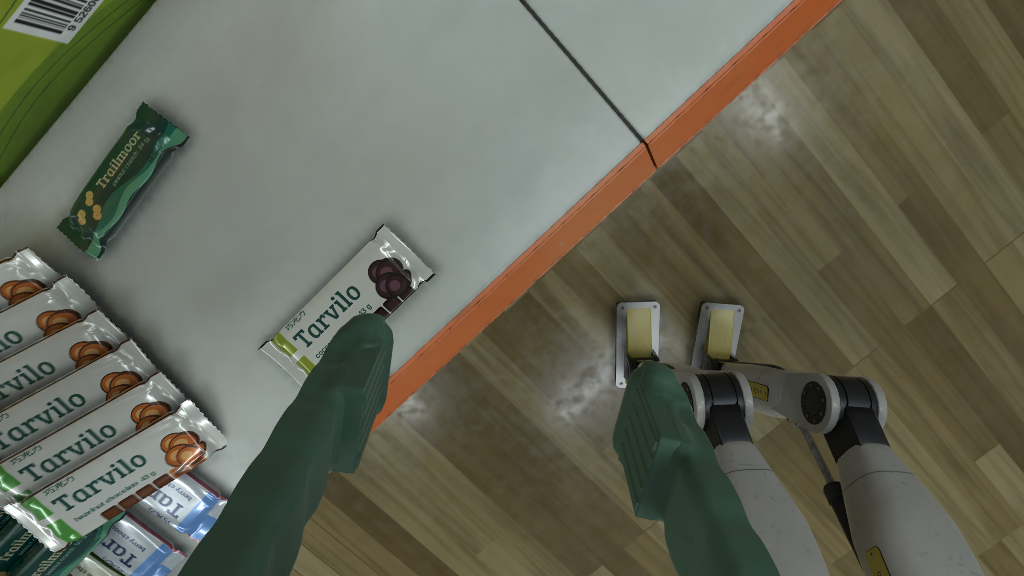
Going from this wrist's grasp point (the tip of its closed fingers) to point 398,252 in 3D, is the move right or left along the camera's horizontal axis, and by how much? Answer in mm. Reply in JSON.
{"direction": "left", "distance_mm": 76}

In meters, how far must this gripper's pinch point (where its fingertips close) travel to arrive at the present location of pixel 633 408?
0.040

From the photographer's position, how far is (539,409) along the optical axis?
141.3cm

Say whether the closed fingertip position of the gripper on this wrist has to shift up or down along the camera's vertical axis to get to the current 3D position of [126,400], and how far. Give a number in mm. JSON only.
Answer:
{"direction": "down", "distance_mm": 46}

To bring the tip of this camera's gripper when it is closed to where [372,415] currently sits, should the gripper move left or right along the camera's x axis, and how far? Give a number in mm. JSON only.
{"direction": "left", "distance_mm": 38}

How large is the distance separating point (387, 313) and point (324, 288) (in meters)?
0.046

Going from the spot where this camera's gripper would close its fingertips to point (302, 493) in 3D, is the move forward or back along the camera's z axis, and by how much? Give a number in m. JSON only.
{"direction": "back", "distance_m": 0.070}

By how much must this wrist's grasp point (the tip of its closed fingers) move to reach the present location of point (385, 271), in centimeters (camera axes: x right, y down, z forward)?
(-8.5, -4.3, 19.9)

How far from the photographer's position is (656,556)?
1526mm

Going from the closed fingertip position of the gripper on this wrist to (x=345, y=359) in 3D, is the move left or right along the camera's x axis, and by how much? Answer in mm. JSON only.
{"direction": "left", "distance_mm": 43}

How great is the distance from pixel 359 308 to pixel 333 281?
2.5cm

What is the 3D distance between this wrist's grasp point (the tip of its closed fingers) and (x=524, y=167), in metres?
0.223

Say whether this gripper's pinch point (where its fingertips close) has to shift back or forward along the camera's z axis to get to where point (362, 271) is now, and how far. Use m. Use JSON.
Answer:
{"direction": "forward", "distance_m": 0.199}

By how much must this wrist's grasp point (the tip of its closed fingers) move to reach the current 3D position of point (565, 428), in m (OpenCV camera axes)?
(0.141, 0.335, 1.253)

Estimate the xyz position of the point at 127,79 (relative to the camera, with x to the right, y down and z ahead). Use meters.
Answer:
(-0.245, -0.133, 0.349)

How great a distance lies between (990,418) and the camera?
1440mm

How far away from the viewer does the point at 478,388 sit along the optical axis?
1.396 metres

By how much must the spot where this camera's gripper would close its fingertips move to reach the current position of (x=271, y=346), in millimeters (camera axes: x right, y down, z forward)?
(-169, 10, 215)

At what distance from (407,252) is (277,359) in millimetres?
124

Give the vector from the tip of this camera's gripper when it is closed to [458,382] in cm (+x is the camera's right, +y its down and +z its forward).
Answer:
(-13.4, 20.9, 121.7)
